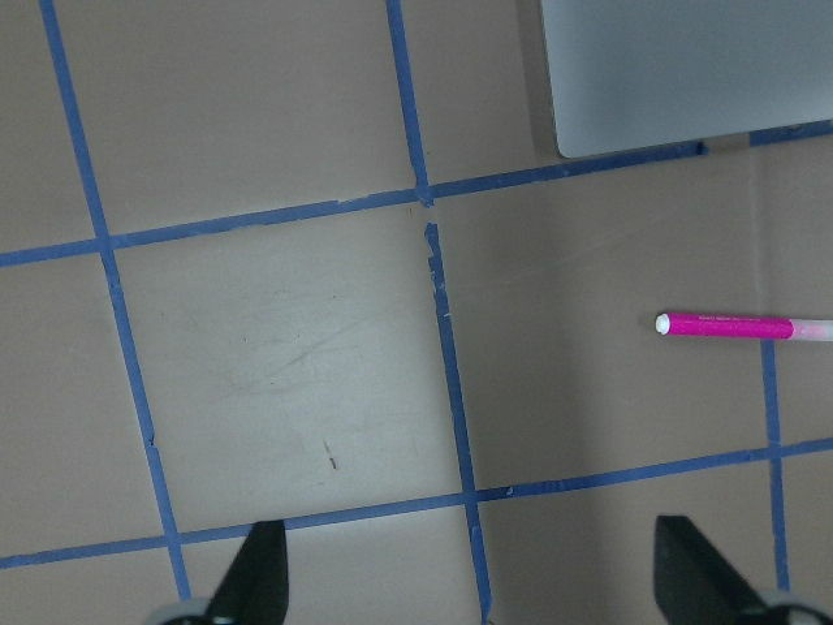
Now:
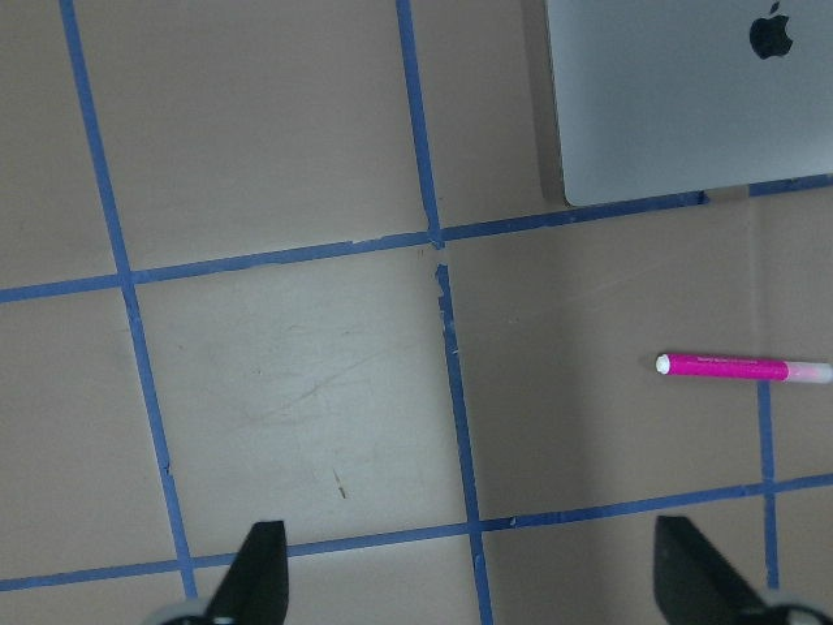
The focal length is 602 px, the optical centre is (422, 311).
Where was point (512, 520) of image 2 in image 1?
[508, 489]
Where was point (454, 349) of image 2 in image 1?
[446, 312]
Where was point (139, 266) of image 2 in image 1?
[118, 230]
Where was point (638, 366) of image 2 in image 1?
[637, 326]
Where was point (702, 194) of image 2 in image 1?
[700, 144]
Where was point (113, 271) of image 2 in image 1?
[92, 236]
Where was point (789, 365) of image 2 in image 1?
[794, 323]
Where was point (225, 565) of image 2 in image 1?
[215, 543]
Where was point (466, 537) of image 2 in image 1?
[462, 507]
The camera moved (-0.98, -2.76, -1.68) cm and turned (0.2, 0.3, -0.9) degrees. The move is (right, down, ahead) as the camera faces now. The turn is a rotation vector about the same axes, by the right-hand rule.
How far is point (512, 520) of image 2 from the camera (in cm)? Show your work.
Same point in image 1: (508, 489)
Lens distortion: small
With the camera's turn undone = (508, 489) rotated by (-0.2, -0.3, 0.9) degrees = (502, 492)
Parallax in y = 492 - 520 = -28 px
Pixels from centre = 492 - 311 = 181 px
Depth = (focal length * move down - pixels from centre * move ahead) / parallax = (602 * (-2.76) - 181 * (-1.68)) / (-28) = (-1661.52 - (-304.08)) / (-28) = -1357.44 / (-28) = 48.5 cm
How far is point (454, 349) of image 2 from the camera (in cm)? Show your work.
Same point in image 1: (446, 312)
Lens distortion: small
With the camera's turn undone = (446, 312) rotated by (-0.2, -0.3, 0.9) degrees = (443, 314)
Parallax in y = 314 - 349 = -35 px
Pixels from centre = 314 - 311 = 3 px
Depth = (focal length * move down - pixels from centre * move ahead) / parallax = (602 * (-2.76) - 3 * (-1.68)) / (-35) = (-1661.52 - (-5.04)) / (-35) = -1656.48 / (-35) = 47.3 cm
